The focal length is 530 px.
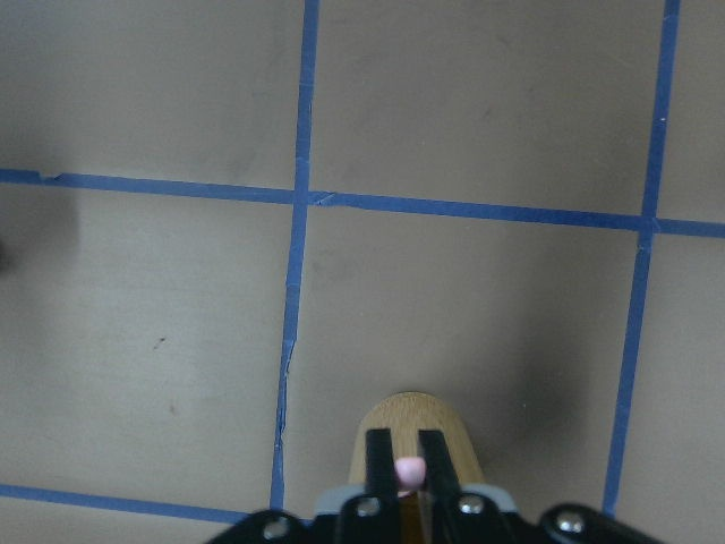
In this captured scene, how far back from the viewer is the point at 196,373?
0.38 metres

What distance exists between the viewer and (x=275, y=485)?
1.262ft

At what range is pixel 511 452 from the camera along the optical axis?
1.220 feet

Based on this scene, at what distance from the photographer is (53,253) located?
14.93 inches

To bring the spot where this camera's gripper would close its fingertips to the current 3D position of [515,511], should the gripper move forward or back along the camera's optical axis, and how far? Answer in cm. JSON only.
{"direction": "back", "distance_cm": 4.0}

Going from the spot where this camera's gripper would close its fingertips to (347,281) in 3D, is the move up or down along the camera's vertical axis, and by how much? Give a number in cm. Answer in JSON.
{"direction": "up", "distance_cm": 5.1}

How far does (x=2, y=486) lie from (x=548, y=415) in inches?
16.17

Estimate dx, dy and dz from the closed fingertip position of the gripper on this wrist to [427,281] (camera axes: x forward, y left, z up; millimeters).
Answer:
(205, -32, 51)

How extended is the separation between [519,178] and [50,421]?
382 millimetres

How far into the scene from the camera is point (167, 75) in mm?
363

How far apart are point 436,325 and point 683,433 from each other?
0.611 ft

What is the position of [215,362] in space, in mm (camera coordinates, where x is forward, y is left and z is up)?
(379, 107, -65)

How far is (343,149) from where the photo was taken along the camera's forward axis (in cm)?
36.0

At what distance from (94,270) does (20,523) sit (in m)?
0.21

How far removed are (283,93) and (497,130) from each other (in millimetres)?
147

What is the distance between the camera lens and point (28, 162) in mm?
375

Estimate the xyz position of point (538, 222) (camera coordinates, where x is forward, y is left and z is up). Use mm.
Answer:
(357, -118, 33)

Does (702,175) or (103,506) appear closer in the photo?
(702,175)

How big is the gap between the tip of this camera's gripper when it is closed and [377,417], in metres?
0.19

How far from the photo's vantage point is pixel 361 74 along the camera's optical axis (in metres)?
0.35

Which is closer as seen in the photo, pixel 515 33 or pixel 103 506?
pixel 515 33

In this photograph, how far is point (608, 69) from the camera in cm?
34.5

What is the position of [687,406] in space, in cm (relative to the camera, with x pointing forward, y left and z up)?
(36.2, -22.2, -9.3)

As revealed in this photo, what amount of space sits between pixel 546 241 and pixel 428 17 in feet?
0.56
